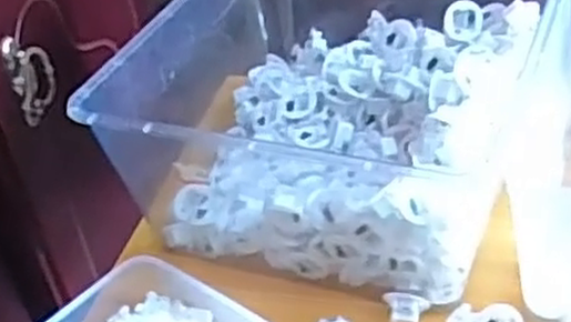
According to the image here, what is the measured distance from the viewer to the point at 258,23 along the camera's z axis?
788 millimetres

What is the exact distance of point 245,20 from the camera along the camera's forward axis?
30.61 inches

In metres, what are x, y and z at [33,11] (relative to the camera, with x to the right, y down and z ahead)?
(-0.231, -0.137, 0.788)

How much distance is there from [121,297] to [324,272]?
0.146 m

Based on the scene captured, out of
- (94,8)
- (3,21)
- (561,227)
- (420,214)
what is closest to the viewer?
(420,214)

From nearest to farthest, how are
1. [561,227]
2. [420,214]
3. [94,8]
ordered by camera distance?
[420,214], [561,227], [94,8]

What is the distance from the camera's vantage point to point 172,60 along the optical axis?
68.3cm

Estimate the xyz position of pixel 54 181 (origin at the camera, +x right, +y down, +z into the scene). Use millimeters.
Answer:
(-232, 21, 857)

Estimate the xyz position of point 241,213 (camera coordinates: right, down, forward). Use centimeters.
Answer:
(-3.3, 3.9, 62.5)

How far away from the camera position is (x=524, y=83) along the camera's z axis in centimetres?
64.9

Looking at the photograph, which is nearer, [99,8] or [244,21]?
[244,21]

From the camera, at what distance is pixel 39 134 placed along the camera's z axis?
2.670 ft

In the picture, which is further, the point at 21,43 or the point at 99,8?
the point at 99,8

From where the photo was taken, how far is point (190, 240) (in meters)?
0.652

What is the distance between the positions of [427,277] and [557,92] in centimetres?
21.8

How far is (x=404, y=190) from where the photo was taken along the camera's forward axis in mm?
536

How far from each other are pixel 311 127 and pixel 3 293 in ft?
1.125

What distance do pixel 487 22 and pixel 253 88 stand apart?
8.26 inches

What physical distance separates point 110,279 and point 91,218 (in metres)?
0.336

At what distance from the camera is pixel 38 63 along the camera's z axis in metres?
0.780

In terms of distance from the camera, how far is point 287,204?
22.74 inches

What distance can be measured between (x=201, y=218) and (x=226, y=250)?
0.031 m

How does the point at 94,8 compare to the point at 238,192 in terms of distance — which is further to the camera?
the point at 94,8
